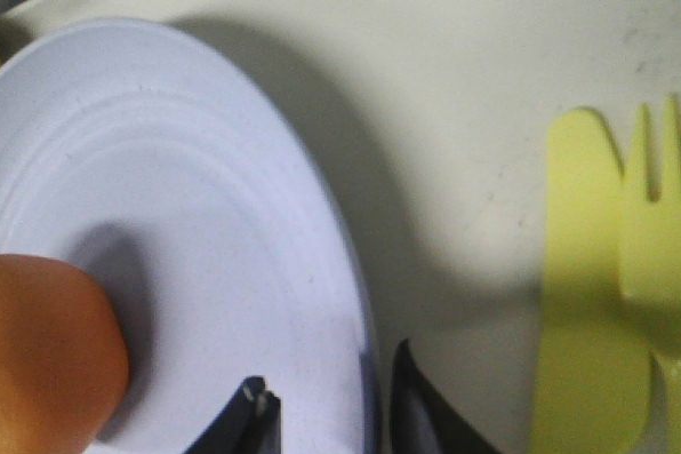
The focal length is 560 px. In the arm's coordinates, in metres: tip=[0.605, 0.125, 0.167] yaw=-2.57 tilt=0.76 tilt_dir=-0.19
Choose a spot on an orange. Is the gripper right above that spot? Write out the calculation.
Orange: pixel (27, 366)
Going straight down, the gripper lands at: (373, 407)
Gap right in the image: about -0.088 m
Gap up in the image: about 0.010 m
Image right, in the arm's axes = (cos(yaw), sin(yaw)) = (cos(-2.57), sin(-2.57)) = (-0.841, -0.541)
Image up, in the arm's axes = (-sin(yaw), cos(yaw)) = (0.541, -0.841)
Move = gap right * image right + gap up * image up = -0.088 * (-0.841, -0.541) + 0.010 * (0.541, -0.841) = (0.079, 0.039) m
New position = tip + move = (0.605, 0.125) + (0.079, 0.039) = (0.684, 0.164) m
Distance to move = sqrt(0.079^2 + 0.039^2) = 0.088 m
Lined up (within 0.02 m)? 0.088 >= 0.02, so no
